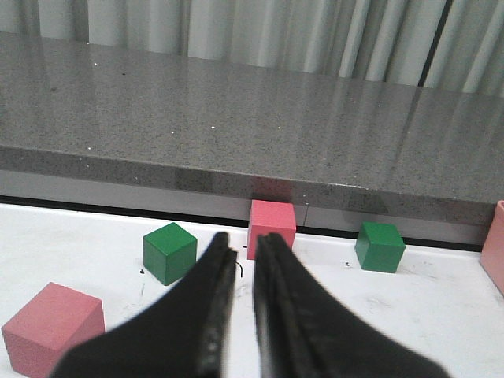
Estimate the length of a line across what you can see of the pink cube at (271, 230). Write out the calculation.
Physical size ≈ 6.1 cm
Edges: (248, 229), (294, 231)
Apparent size = √((294 - 248)² + (231 - 229)²) = 46 px
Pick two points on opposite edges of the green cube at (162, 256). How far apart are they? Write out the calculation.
Physical size ≈ 6.5 cm
Edges: (150, 271), (186, 231)
Apparent size = √((186 - 150)² + (271 - 231)²) = 54 px
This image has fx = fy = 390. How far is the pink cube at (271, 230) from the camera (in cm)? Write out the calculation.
Depth = focal length · physical size / apparent size = 390 · 6.1 / 46 = 51.7 cm
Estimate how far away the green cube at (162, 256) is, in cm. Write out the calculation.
Depth = focal length · physical size / apparent size = 390 · 6.5 / 54 = 46.9 cm
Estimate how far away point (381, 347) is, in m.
0.065
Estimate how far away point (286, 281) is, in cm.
8.9
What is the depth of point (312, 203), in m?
0.568
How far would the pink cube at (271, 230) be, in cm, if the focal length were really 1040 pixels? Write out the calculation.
Depth = focal length · physical size / apparent size = 1040 · 6.1 / 46 = 137.9 cm
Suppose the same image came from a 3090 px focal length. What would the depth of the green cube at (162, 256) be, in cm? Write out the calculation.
Depth = focal length · physical size / apparent size = 3090 · 6.5 / 54 = 371.9 cm
